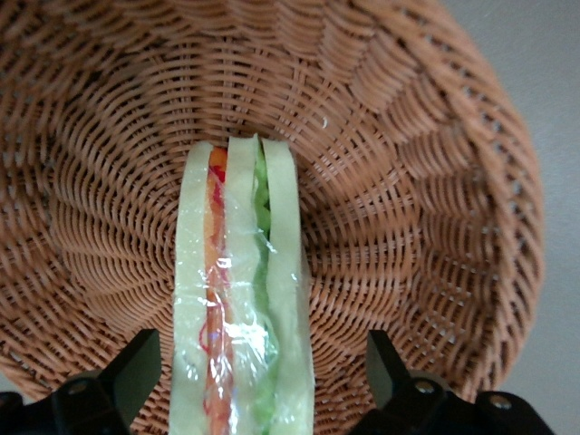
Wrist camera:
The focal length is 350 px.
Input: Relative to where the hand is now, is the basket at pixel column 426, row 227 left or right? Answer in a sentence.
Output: Relative to the gripper, the basket at pixel column 426, row 227 is on the right.
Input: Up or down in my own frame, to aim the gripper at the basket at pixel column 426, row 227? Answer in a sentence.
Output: In the gripper's frame, pointing straight at the basket at pixel column 426, row 227 requires the gripper to move up.
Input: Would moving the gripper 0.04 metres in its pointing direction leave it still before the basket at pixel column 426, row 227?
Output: no
